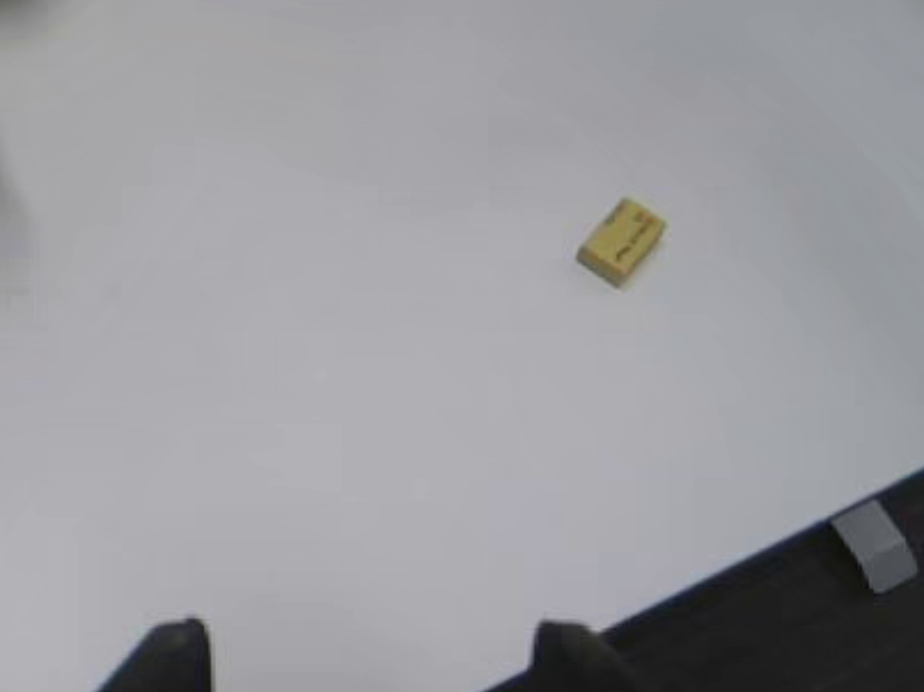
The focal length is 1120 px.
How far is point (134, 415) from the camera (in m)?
0.413
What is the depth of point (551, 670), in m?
0.106
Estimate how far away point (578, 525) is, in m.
0.403
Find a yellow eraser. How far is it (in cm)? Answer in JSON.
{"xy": [629, 234], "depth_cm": 44.8}
